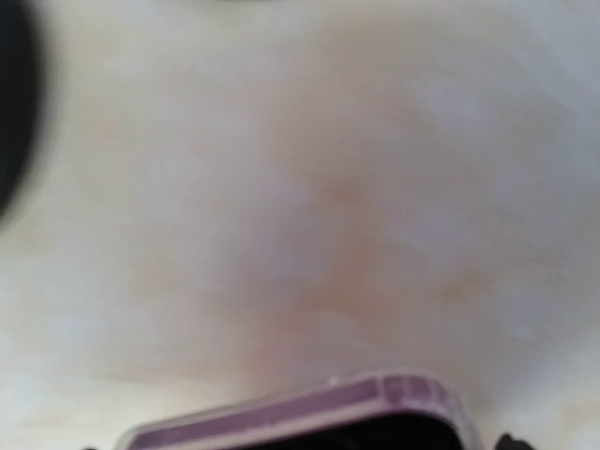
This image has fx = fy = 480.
What is the depth value of pixel 584,209? Roughly is fine.
Answer:
0.13 m.
More than 0.2 m between the camera and pixel 149,115?
Answer:
Nope.
distance camera pixel 296,111
Roughly is fine.
Answer:
0.13 m.
